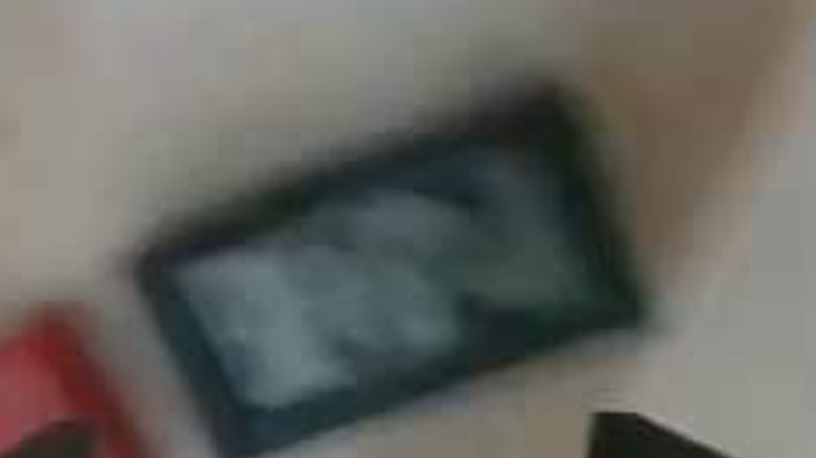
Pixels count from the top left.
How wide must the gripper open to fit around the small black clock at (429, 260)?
35 millimetres

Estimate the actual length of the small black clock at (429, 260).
62 millimetres

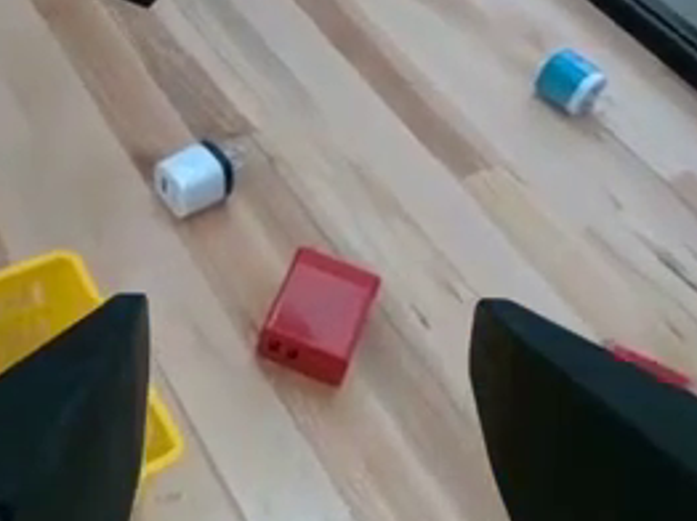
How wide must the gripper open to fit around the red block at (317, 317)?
45 millimetres

